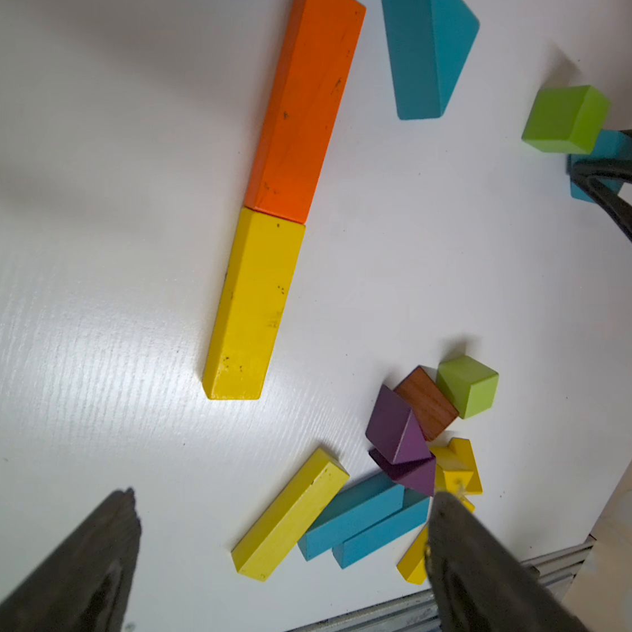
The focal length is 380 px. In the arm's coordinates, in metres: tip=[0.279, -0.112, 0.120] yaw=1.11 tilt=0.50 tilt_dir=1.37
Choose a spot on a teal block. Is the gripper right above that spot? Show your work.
Teal block: pixel (431, 24)
Spot straight below the gripper: (179, 338)
Gap right in the picture ~ 0.111 m
Gap up in the picture ~ 0.129 m
Picture right, in the arm's axes = (cos(yaw), sin(yaw)) = (cos(1.11), sin(1.11)) = (0.445, 0.896)
Picture up, in the arm's axes = (-sin(yaw), cos(yaw)) = (-0.896, 0.445)
Move = gap right * picture right + gap up * picture up = 0.111 * (0.445, 0.896) + 0.129 * (-0.896, 0.445) = (-0.066, 0.157) m
Target = tip + move = (0.279, -0.112) + (-0.066, 0.157) = (0.213, 0.045) m
Length of the move = sqrt((-0.066)**2 + 0.157**2) = 0.170 m
Lined up (within 0.02 m)? 0.170 >= 0.02, so no
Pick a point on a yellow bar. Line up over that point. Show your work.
Yellow bar: pixel (293, 511)
Spot straight below the gripper: (179, 338)
Gap right in the picture ~ 0.060 m
Gap up in the picture ~ -0.124 m
Picture right, in the arm's axes = (cos(yaw), sin(yaw)) = (cos(1.11), sin(1.11)) = (0.445, 0.896)
Picture up, in the arm's axes = (-sin(yaw), cos(yaw)) = (-0.896, 0.445)
Move = gap right * picture right + gap up * picture up = 0.060 * (0.445, 0.896) + (-0.124) * (-0.896, 0.445) = (0.138, -0.001) m
Target = tip + move = (0.279, -0.112) + (0.138, -0.001) = (0.417, -0.113) m
Length of the move = sqrt(0.138**2 + (-0.001)**2) = 0.138 m
Lined up already (within 0.02 m)? 0.138 >= 0.02, so no
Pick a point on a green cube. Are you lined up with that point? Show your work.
Green cube: pixel (570, 111)
Spot straight below the gripper: (179, 338)
Gap right in the picture ~ 0.235 m
Gap up in the picture ~ 0.103 m
Picture right, in the arm's axes = (cos(yaw), sin(yaw)) = (cos(1.11), sin(1.11)) = (0.445, 0.896)
Picture up, in the arm's axes = (-sin(yaw), cos(yaw)) = (-0.896, 0.445)
Move = gap right * picture right + gap up * picture up = 0.235 * (0.445, 0.896) + 0.103 * (-0.896, 0.445) = (0.012, 0.256) m
Target = tip + move = (0.279, -0.112) + (0.012, 0.256) = (0.291, 0.144) m
Length of the move = sqrt(0.012**2 + 0.256**2) = 0.256 m
Lined up (within 0.02 m)? 0.256 >= 0.02, so no
